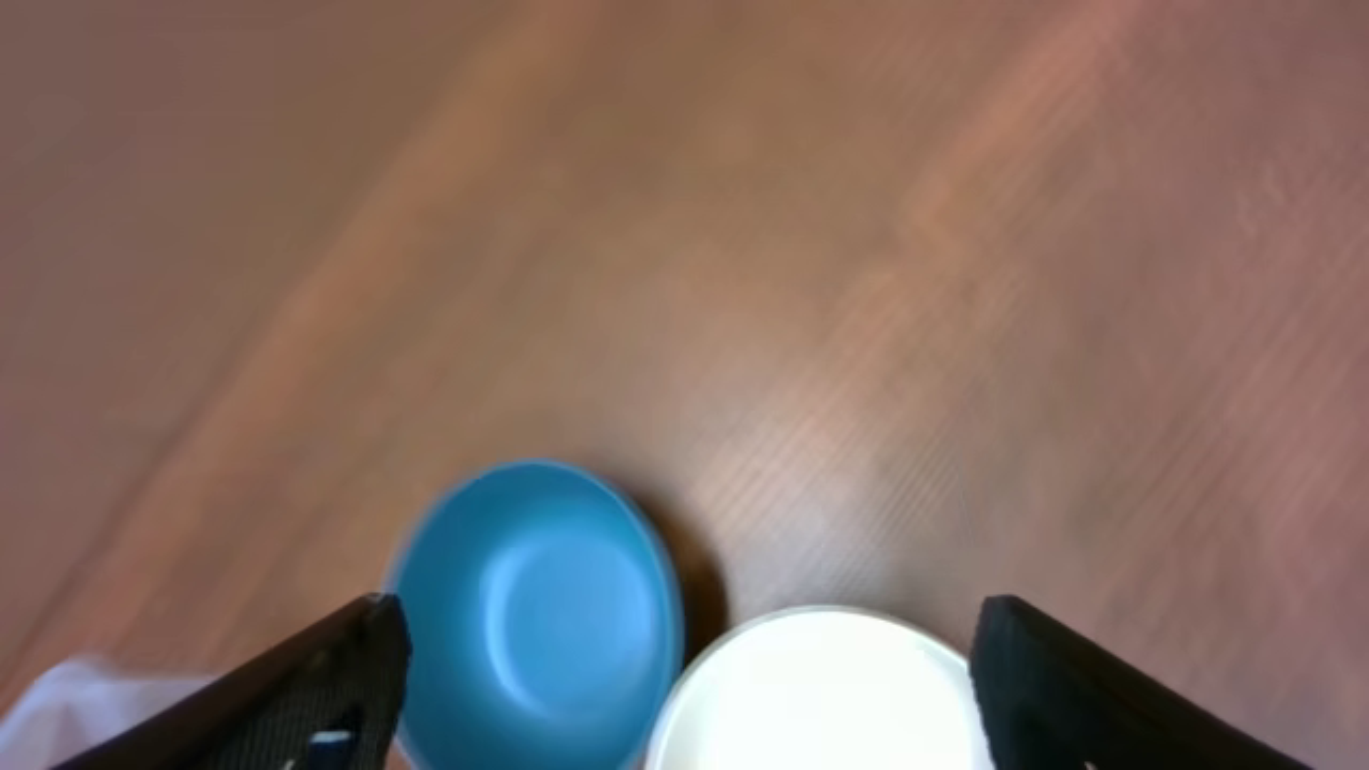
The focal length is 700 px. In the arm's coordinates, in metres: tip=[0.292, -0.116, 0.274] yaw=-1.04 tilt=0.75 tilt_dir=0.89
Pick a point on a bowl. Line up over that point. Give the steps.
Bowl: pixel (535, 587)
Spot straight below the gripper: (855, 587)
Offset right in the picture ≈ -0.186 m
Offset up in the picture ≈ -0.002 m
Picture right, in the arm's axes = (cos(yaw), sin(yaw)) = (cos(-1.04), sin(-1.04)) = (0.506, -0.862)
Picture up, in the arm's axes = (-sin(yaw), cos(yaw)) = (0.862, 0.506)
Move = offset right · picture right + offset up · picture up = -0.186 · (0.506, -0.862) + (-0.002) · (0.862, 0.506) = (-0.096, 0.159) m
Target = tip + move = (0.292, -0.116) + (-0.096, 0.159) = (0.196, 0.043) m
Length of the move = √((-0.096)² + 0.159²) = 0.186 m
Lined up already (within 0.02 m)? 0.186 ≥ 0.02, so no
